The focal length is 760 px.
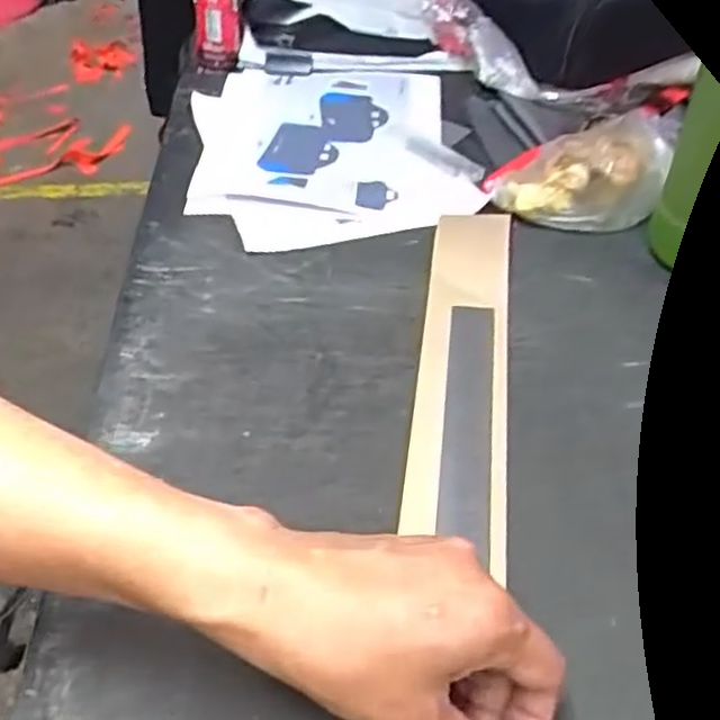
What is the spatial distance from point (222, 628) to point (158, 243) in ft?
1.291

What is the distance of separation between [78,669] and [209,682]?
0.201ft

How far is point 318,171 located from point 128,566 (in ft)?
1.594

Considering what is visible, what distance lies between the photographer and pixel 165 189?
645 mm

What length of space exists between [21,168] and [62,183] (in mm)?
154

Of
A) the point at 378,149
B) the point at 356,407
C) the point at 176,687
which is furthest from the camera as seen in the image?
the point at 378,149

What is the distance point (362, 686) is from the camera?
272 millimetres

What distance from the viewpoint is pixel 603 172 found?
2.000 feet

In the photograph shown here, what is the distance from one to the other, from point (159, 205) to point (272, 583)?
44.1cm

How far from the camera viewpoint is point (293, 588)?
10.67 inches

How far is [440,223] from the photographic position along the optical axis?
64.7cm

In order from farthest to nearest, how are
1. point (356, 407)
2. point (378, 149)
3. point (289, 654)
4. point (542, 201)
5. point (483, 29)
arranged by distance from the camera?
point (483, 29)
point (378, 149)
point (542, 201)
point (356, 407)
point (289, 654)

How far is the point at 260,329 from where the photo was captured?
53.6cm

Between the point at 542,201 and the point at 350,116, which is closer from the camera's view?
the point at 542,201

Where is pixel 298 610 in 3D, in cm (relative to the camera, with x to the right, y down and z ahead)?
(-2.2, 8.9, 26.9)

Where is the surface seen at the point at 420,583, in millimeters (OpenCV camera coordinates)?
(23, 84, 285)

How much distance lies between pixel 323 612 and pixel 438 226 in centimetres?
43.0

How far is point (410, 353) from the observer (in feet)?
1.720

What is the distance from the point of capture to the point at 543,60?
0.776m

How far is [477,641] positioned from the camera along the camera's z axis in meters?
0.279

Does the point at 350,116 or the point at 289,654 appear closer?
the point at 289,654

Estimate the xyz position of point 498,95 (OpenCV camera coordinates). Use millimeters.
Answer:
(145, -276, 793)
